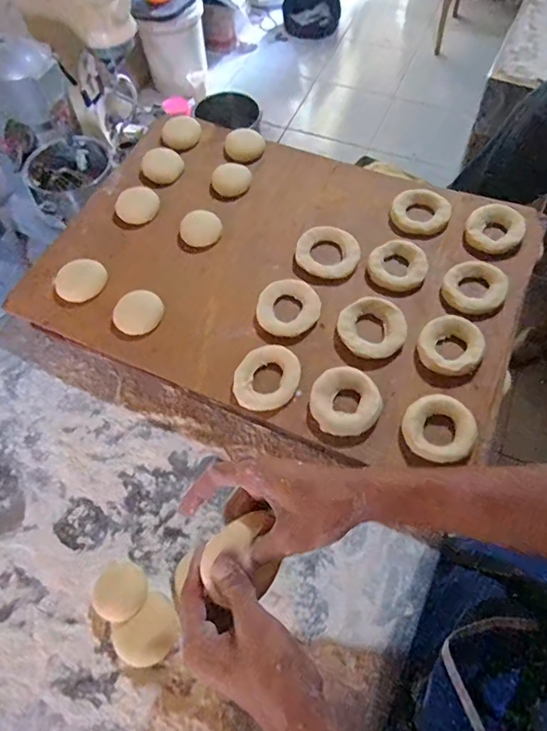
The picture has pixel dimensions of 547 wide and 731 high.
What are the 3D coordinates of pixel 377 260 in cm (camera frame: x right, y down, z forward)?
(13.2, -13.2, 60.8)

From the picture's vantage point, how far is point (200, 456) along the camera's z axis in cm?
56.5

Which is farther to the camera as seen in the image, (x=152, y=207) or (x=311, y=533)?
(x=152, y=207)

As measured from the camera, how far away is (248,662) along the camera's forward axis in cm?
33.8

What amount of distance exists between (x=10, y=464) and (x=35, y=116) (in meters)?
1.42

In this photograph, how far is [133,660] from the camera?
0.46 metres

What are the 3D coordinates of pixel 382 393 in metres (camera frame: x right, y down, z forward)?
(0.121, 0.031, 0.535)

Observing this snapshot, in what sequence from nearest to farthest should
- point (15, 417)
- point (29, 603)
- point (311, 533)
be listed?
point (311, 533) → point (29, 603) → point (15, 417)

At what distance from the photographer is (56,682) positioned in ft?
1.52

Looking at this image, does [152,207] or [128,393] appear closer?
[128,393]

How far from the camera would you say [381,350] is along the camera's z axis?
0.55m

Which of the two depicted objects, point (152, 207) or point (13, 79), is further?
point (13, 79)

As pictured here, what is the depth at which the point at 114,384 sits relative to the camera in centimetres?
61.8

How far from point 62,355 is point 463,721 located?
1.903 ft

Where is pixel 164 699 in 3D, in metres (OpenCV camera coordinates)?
(-0.101, 0.308, 0.450)

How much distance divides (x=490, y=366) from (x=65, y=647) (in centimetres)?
53.2

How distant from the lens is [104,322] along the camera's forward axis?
0.64 meters

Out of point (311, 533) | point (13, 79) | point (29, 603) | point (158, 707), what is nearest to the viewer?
point (311, 533)

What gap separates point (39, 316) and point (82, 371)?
0.09m

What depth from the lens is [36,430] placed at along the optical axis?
59.4 centimetres

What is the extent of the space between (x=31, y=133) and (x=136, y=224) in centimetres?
134.8

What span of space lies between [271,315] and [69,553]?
345mm

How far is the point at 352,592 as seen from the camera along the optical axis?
19.09 inches
